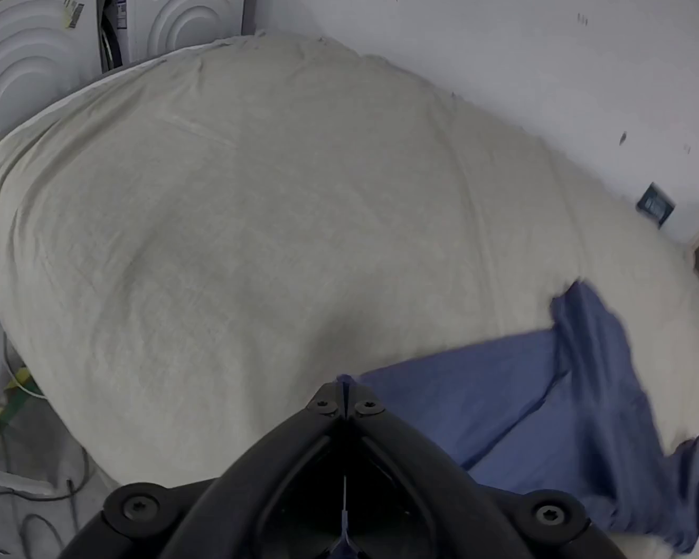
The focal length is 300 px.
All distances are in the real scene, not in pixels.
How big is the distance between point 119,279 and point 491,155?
64.4 cm

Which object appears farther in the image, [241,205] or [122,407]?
[241,205]

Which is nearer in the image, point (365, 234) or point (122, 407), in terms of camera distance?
point (122, 407)

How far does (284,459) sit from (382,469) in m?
0.025

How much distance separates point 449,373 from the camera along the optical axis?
0.797ft

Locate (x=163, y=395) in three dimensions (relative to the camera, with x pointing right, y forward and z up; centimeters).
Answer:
(-13.7, 18.7, -8.9)

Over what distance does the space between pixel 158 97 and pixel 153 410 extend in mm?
535

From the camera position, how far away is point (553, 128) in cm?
81.4

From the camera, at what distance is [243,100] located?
445 millimetres

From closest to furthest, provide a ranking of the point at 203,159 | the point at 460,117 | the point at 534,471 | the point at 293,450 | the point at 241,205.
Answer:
the point at 293,450 → the point at 534,471 → the point at 241,205 → the point at 203,159 → the point at 460,117

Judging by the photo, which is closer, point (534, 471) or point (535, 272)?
point (534, 471)

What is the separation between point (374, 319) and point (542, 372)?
193mm

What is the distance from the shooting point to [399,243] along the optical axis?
325mm

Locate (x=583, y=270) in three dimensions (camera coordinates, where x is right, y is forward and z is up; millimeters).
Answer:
(377, 390, 6)

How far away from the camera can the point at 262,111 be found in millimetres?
432

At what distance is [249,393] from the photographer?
0.206 m

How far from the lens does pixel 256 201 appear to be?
0.313 meters

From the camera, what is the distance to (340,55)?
0.761 metres

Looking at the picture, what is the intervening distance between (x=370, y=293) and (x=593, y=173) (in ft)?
3.696

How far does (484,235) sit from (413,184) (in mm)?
120

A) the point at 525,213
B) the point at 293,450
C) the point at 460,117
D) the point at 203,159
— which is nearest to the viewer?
the point at 293,450

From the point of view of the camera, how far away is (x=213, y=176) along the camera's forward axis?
322 millimetres

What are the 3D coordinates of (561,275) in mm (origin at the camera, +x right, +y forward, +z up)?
(307, 367, -1)
